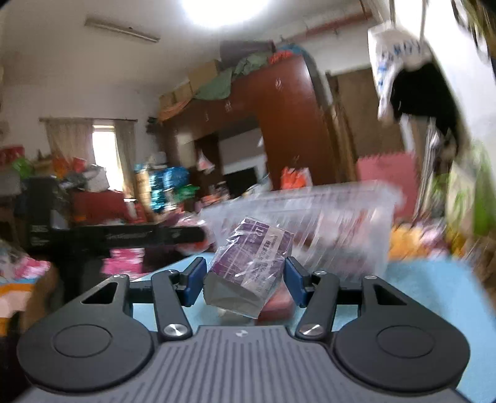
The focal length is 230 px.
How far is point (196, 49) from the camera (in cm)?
287.3
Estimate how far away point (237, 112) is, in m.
2.802
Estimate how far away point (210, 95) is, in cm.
295.6
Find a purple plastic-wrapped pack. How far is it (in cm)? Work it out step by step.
Location: (248, 263)
Edge pixels: (215, 256), (280, 279)
Size in pixels = sqrt((280 - 215)^2 + (279 - 256)^2) = 69 px
True size: about 3.9 cm
Depth = focal length * true size / size in pixels = 230 * 3.9 / 69 = 13.0 cm
